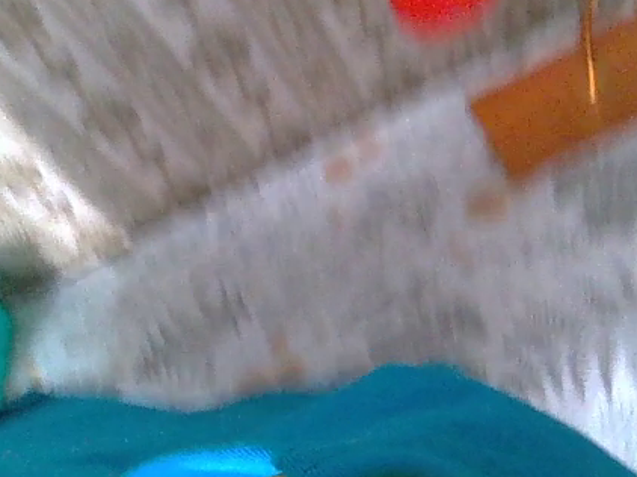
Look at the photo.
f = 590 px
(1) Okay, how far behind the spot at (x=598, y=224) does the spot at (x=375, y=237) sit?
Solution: 9.8 centimeters
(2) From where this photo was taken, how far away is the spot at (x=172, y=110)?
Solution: 63.9 centimeters
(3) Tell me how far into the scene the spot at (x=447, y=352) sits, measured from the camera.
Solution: 49.2 centimeters
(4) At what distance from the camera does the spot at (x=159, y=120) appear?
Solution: 64.5 centimeters
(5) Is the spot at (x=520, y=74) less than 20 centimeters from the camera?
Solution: No
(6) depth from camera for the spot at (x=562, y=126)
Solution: 54.7 centimeters
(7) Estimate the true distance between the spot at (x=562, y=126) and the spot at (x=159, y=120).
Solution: 40.8 centimeters
